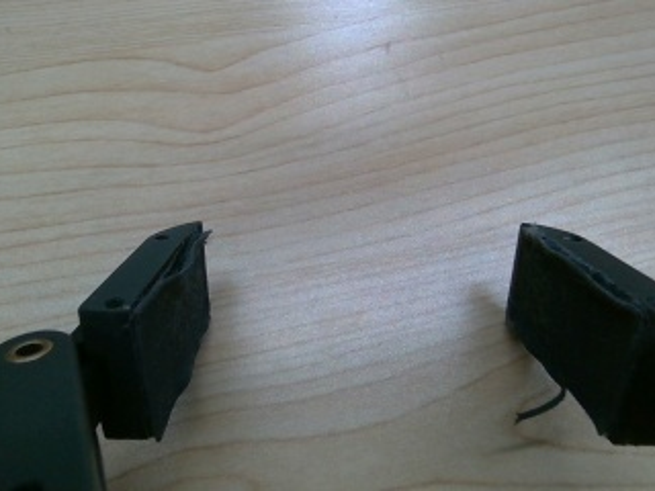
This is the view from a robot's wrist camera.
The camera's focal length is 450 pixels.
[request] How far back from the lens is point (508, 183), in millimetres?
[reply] It's 152 mm away.
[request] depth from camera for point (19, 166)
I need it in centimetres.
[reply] It's 15.4 cm away.
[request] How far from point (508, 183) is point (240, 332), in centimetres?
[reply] Around 10.1 cm.
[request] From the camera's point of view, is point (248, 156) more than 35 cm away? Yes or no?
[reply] No
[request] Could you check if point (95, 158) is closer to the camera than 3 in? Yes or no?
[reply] No
